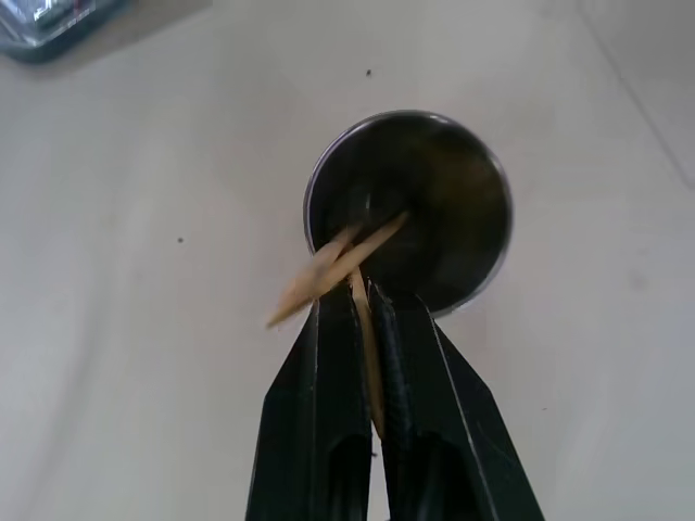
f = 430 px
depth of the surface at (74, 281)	189 mm
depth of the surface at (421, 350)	69 mm
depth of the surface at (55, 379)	183 mm
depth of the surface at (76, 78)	197 mm
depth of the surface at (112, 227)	194 mm
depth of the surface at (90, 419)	183 mm
